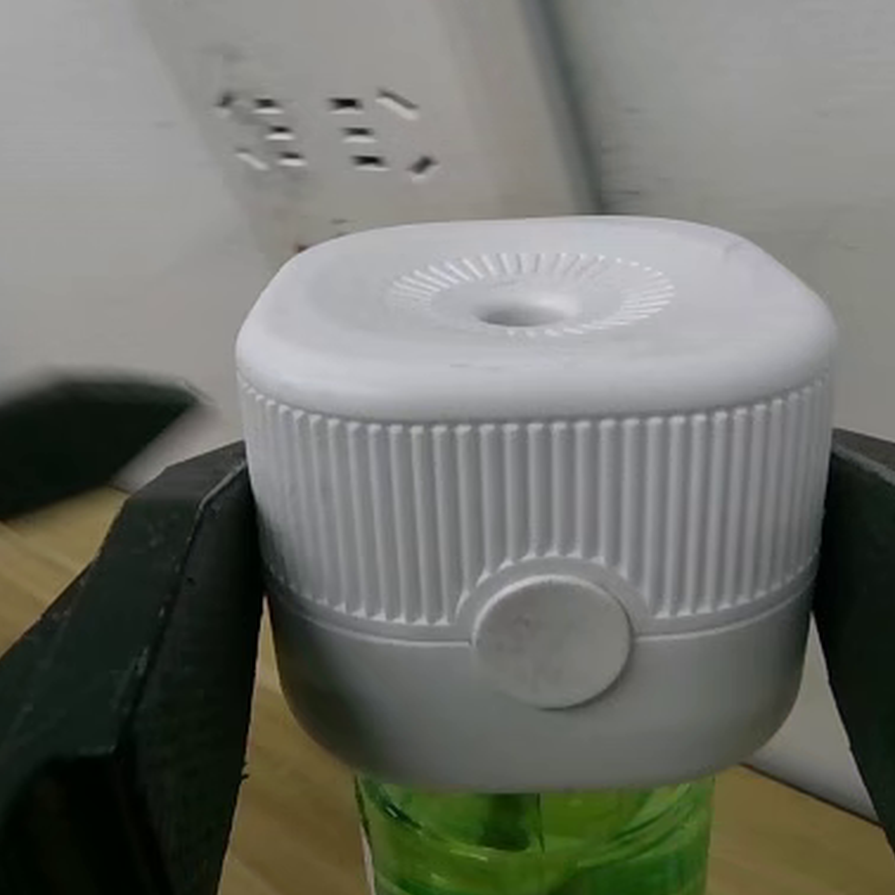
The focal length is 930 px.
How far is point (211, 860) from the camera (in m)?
0.07
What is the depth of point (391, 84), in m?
0.16
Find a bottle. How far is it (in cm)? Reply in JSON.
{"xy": [536, 439], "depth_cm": 7.2}
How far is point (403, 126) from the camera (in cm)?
16.8
